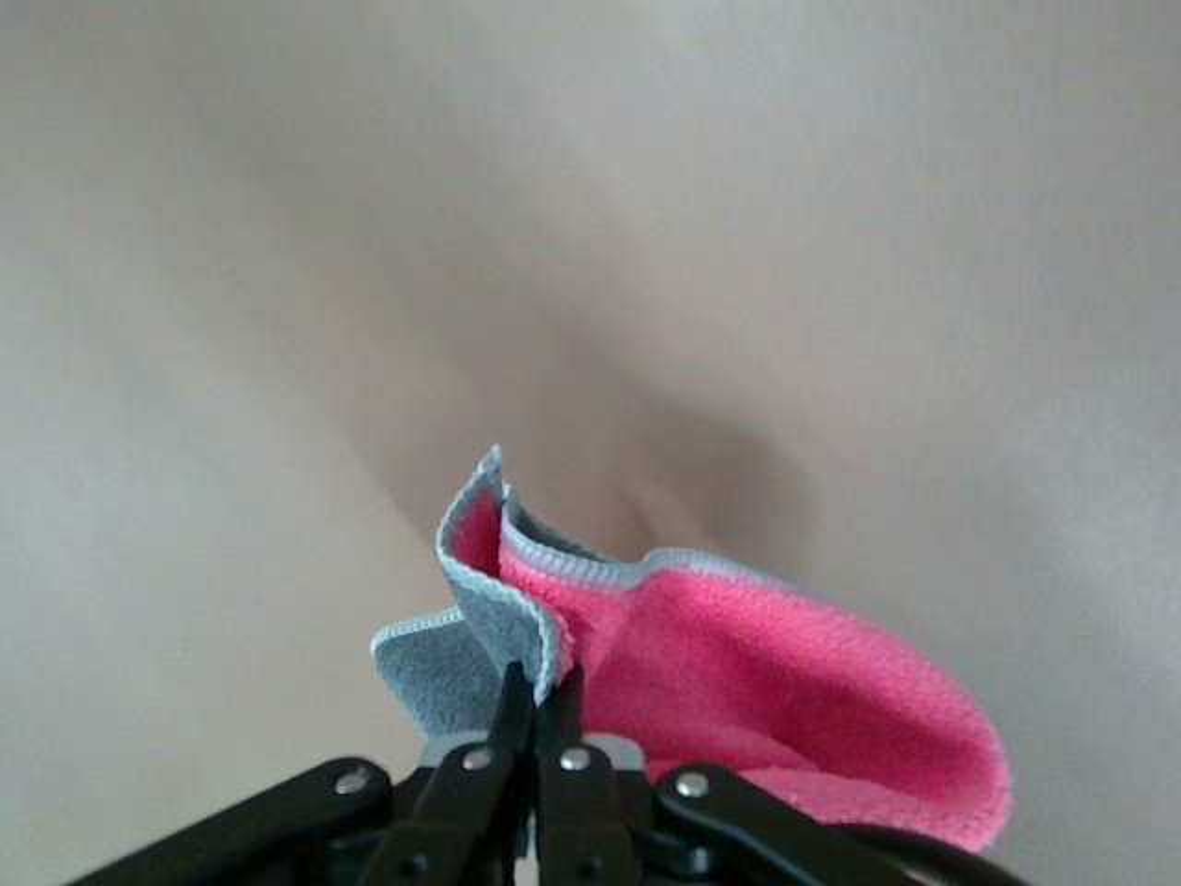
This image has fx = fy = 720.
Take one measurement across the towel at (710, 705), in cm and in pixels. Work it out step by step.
Real span ~ 12.3 cm
Opposite edges: (450, 586), (994, 835)
Span in pixels = sqrt((994 - 450)**2 + (835 - 586)**2) = 598 px
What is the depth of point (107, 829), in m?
0.47
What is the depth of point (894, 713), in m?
0.15
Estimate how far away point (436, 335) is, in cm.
30.4
